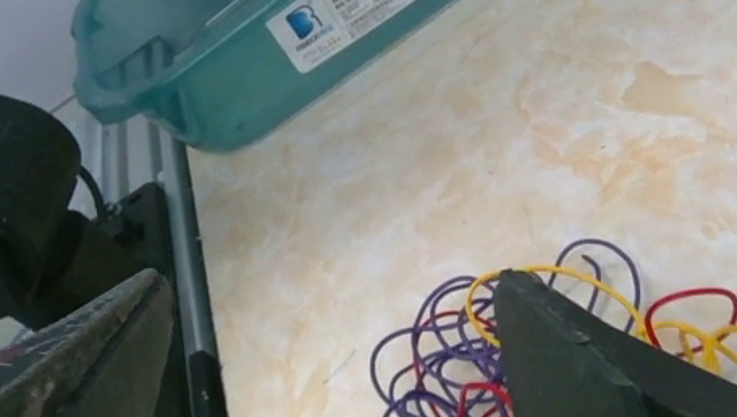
The surface at (233, 251) is how far from the camera, in centimetres?
Somewhere near 39.5 centimetres.
In this image, is the surface at (631, 115) over 70 centimetres away from the camera? (yes/no)
no
Does the camera see the surface at (15, 185) at a greater distance than the surface at (690, 345)? (yes/no)
yes
